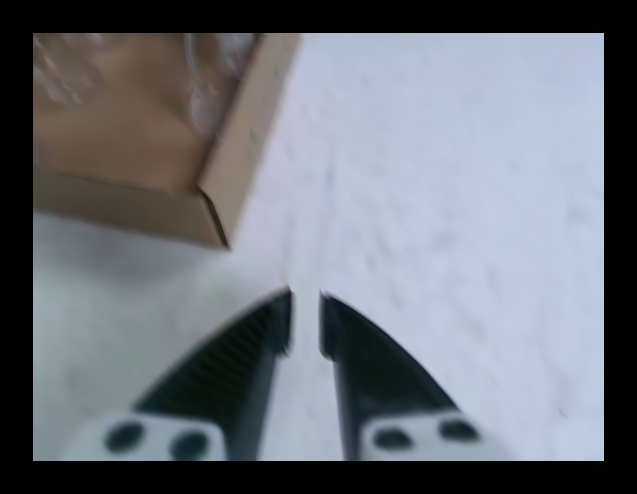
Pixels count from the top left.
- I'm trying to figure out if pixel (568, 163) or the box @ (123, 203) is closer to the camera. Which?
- the box @ (123, 203)
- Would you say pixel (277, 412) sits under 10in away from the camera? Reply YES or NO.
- YES
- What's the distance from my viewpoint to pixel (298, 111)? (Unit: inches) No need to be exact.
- 9in
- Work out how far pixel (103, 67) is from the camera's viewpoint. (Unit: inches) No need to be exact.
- 10in
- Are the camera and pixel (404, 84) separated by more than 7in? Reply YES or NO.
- YES
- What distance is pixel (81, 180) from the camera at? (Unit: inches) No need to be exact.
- 7in
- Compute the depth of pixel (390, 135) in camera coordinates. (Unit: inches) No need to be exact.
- 9in
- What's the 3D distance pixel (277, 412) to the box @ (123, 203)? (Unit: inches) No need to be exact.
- 4in
